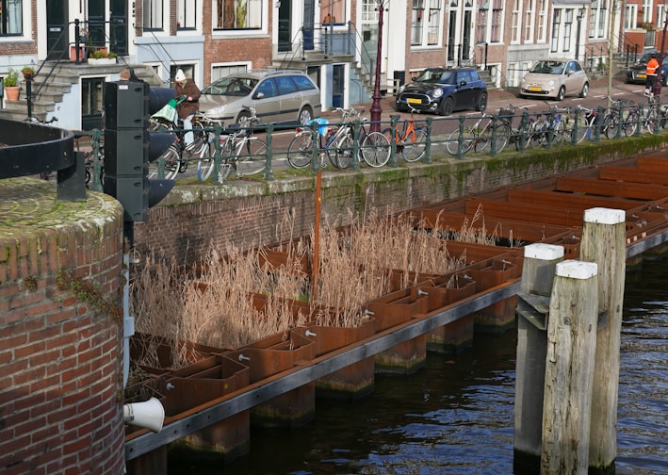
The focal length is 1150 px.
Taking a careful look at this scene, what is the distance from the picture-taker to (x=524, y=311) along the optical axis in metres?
9.24

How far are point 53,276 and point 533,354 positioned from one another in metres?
4.62

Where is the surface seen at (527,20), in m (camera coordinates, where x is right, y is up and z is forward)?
(7.87, 8.85, 46.97)

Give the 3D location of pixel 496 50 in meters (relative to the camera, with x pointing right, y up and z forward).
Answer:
(6.21, 7.16, 44.16)

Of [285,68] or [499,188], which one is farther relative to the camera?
[285,68]

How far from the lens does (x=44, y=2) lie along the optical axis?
82.8ft

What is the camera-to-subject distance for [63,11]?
1017 inches

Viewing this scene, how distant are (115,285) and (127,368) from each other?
83cm

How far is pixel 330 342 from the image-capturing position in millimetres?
11297

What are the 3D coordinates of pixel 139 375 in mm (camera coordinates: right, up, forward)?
(-1670, -1188, 9922)

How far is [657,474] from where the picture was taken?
10.5 meters

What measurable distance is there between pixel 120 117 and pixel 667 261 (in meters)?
14.8

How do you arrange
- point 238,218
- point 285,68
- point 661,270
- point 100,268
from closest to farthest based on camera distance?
1. point 100,268
2. point 238,218
3. point 661,270
4. point 285,68

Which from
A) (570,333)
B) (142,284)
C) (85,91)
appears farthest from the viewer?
(85,91)

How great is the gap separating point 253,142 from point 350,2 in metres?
19.4

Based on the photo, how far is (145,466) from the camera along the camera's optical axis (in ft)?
29.6

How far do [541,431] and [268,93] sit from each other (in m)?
17.2

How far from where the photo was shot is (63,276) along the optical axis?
235 inches

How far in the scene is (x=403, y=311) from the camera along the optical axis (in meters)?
12.3

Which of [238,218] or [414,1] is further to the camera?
[414,1]

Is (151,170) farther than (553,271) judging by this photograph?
Yes

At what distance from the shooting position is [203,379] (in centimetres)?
970

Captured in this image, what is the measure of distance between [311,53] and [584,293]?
25.6 metres
